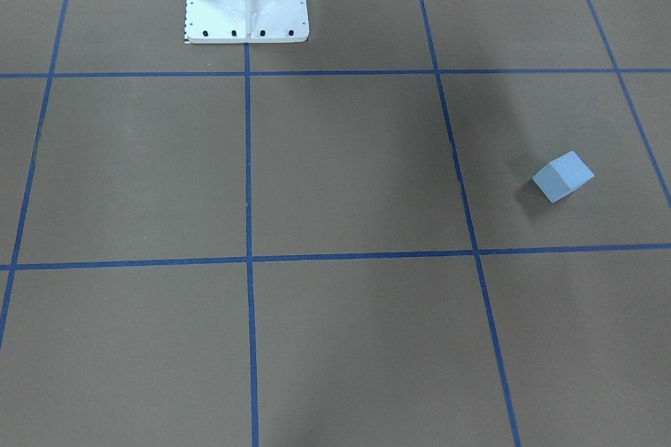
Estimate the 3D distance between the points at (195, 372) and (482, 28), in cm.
92.9
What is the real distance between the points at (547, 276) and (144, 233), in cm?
71.1
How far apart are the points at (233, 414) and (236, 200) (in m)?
0.357
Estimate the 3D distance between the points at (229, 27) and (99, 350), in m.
0.678
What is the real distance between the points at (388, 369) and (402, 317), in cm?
8.9
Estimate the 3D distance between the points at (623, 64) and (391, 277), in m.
0.742
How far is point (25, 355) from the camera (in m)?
0.752
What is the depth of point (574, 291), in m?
0.838
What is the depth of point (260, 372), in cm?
75.4
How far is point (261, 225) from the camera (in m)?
0.857
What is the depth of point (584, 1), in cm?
112.6
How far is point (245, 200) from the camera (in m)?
0.877
